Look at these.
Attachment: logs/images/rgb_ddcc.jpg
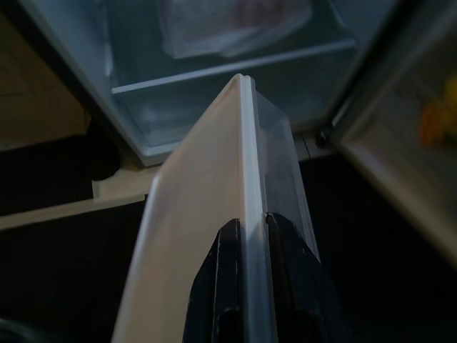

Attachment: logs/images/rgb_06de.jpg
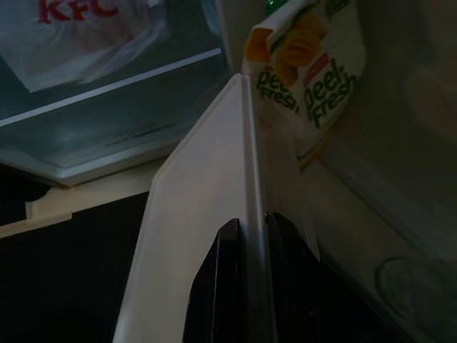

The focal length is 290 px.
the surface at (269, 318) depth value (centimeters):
8.2
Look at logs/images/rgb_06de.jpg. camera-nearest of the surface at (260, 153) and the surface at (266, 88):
surface at (260, 153)
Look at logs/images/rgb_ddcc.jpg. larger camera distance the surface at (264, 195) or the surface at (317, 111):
surface at (317, 111)
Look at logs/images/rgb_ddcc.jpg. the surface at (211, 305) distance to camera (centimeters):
7.0
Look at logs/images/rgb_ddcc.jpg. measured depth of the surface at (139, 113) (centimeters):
54.1
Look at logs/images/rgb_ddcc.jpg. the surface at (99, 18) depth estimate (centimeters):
50.9
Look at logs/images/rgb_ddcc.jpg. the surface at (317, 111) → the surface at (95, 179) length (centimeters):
56.5
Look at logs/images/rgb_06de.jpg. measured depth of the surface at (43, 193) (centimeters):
73.0
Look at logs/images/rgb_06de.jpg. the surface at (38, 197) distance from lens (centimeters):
72.9
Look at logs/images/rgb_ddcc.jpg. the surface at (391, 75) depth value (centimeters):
44.1
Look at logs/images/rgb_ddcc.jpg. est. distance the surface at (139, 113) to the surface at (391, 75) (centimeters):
43.4
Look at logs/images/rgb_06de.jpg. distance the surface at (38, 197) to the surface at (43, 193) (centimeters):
1.8
